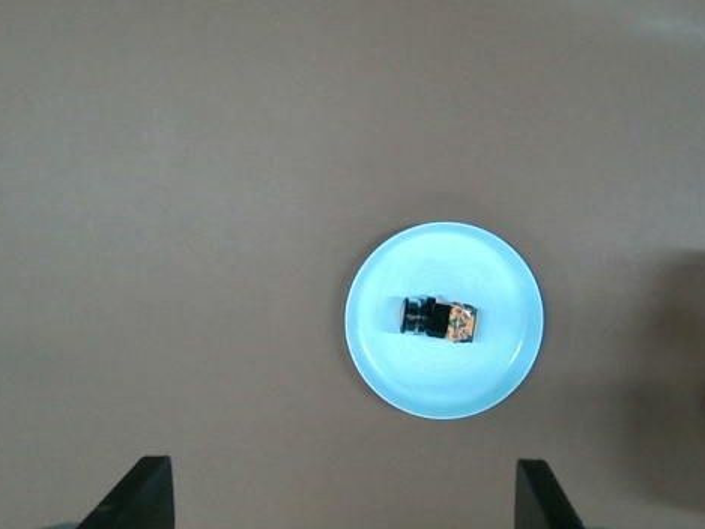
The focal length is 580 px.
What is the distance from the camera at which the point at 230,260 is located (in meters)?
0.568

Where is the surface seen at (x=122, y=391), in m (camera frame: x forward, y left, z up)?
(0.576, 0.224, -0.124)

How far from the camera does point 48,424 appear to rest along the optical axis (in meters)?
0.580

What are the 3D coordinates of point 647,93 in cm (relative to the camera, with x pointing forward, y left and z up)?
(54.8, -28.5, 16.5)

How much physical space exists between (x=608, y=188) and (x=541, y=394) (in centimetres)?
21.1

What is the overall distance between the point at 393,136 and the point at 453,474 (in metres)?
0.335

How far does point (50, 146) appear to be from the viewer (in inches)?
22.51

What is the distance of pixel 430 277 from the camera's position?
55.7 centimetres

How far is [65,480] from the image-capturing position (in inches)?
22.85

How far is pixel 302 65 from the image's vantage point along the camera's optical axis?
1.838 ft

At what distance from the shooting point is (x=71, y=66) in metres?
0.569

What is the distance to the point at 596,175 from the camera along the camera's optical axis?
55.3 centimetres

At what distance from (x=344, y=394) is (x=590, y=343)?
245mm

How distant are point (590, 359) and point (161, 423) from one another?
0.424 metres

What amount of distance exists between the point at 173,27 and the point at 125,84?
7.1 cm

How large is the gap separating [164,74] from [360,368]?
33.7 cm

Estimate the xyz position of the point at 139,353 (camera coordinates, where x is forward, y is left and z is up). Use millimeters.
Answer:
(574, 207, -87)

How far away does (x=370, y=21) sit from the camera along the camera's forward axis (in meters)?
0.556
